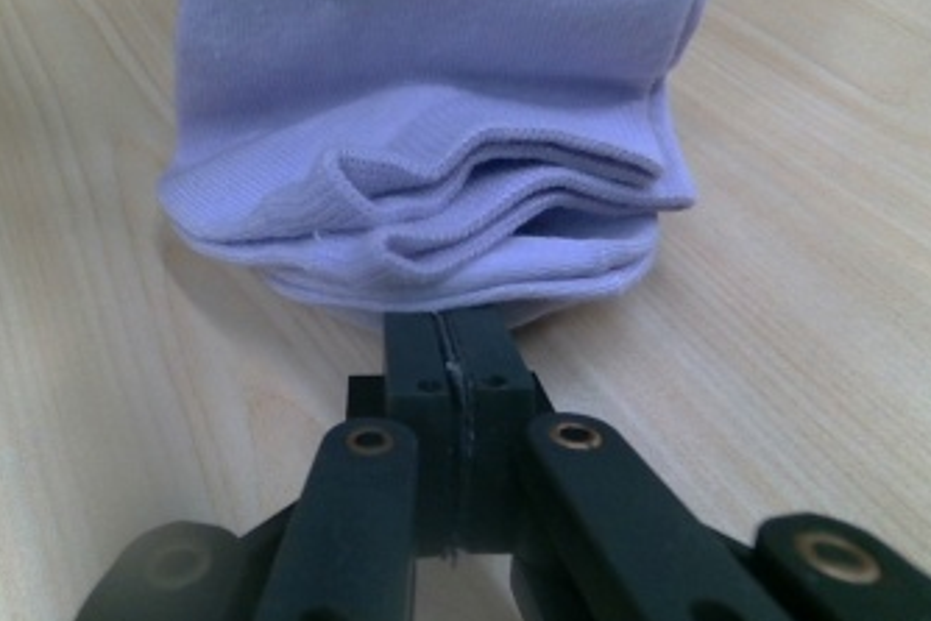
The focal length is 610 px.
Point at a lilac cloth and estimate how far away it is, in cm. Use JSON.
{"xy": [427, 162], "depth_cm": 8.5}
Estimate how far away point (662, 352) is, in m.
0.113
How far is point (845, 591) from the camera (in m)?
0.043
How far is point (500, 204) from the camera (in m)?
0.087
